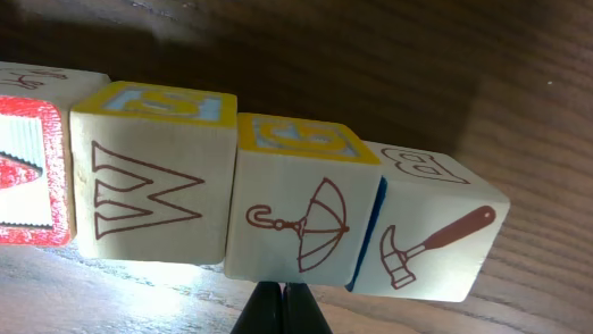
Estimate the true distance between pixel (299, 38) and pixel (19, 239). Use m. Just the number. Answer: 0.075
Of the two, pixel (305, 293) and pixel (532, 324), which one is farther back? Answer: pixel (532, 324)
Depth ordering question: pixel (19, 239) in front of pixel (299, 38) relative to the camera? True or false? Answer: true
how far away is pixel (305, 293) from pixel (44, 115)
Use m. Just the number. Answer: 0.061
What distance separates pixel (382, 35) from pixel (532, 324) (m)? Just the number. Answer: 0.128
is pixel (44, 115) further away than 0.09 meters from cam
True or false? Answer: false
